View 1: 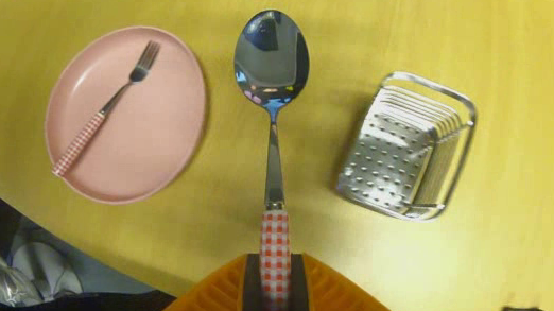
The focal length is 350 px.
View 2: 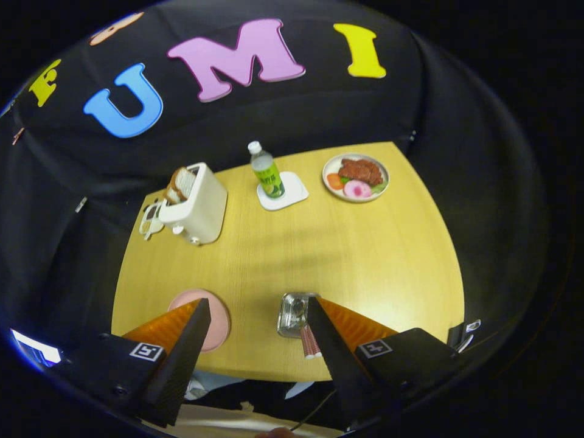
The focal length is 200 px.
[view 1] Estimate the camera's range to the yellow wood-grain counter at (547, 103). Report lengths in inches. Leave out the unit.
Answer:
11.5
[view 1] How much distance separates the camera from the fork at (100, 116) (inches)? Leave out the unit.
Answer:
13.4
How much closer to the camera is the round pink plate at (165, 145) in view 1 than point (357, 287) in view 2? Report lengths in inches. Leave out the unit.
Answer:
2.8
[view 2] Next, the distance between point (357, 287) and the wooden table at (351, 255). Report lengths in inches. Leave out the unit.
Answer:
3.5
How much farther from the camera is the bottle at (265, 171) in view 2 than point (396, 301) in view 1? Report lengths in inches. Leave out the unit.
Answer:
8.0
